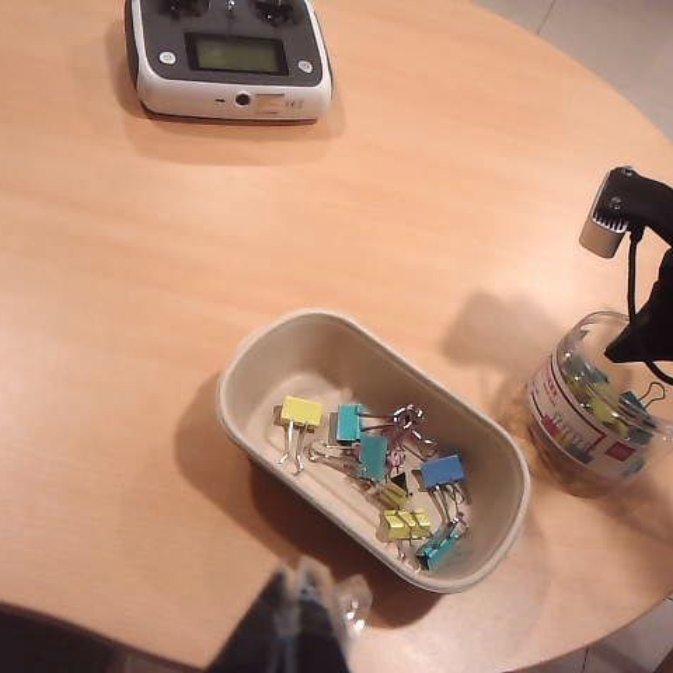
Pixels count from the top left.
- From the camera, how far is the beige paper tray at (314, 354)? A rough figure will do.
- 17 inches
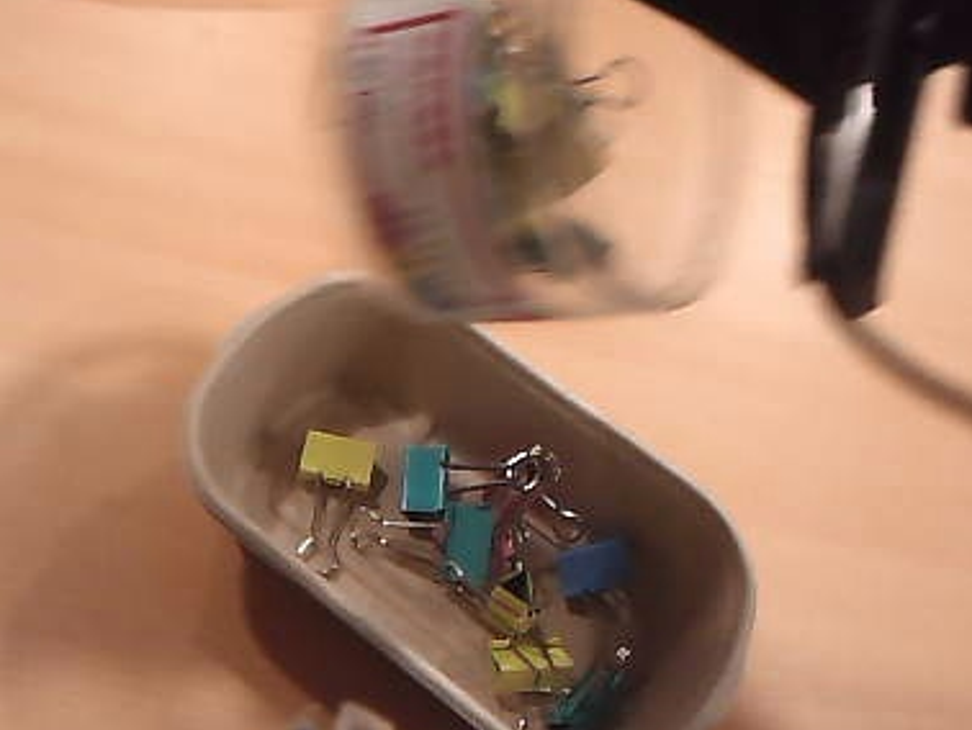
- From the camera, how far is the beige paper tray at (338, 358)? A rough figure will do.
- 17 inches
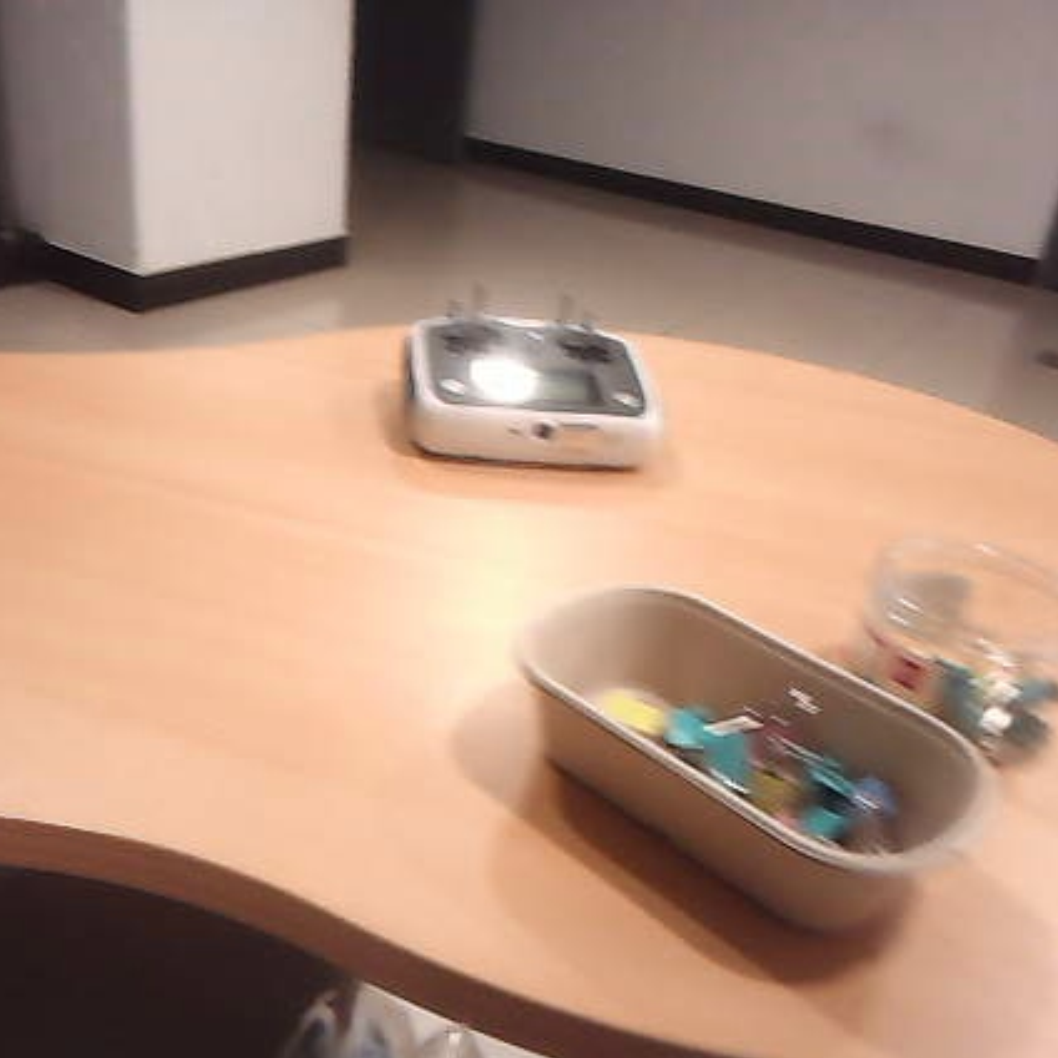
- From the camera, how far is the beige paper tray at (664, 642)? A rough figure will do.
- 20 inches
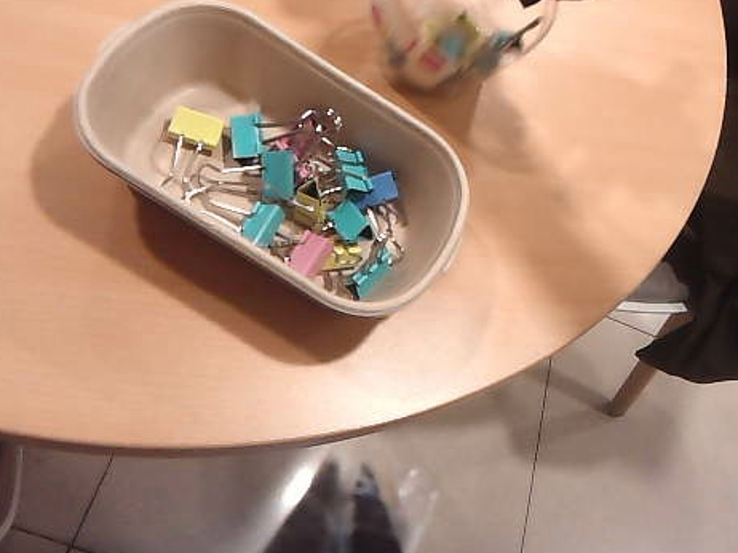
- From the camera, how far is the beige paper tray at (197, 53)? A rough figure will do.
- 15 inches
